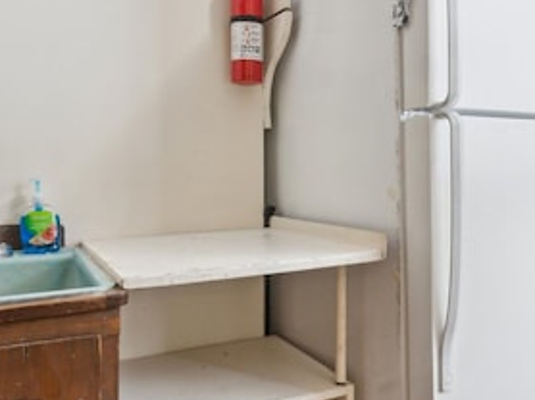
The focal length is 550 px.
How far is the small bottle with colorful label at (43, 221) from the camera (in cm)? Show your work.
Endpoints: (36, 179), (36, 253)
True size ≈ 18.4 cm
Apparent size = 253 - 179 = 74 px
Depth = focal length * true size / apparent size = 550 * 18.4 / 74 = 136.8 cm
